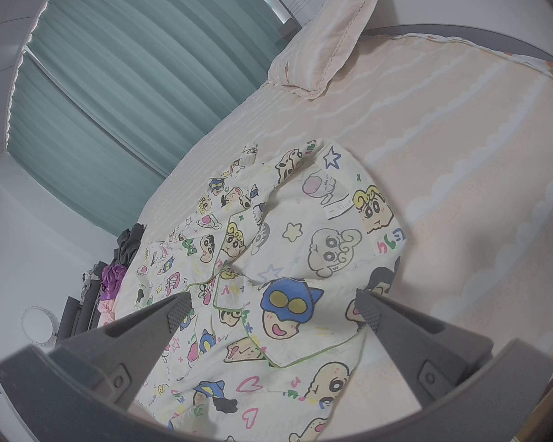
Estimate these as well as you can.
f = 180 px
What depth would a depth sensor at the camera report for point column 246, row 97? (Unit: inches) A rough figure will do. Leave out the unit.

49

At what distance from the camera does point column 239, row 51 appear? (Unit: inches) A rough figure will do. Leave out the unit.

38

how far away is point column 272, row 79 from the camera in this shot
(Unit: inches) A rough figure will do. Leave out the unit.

26

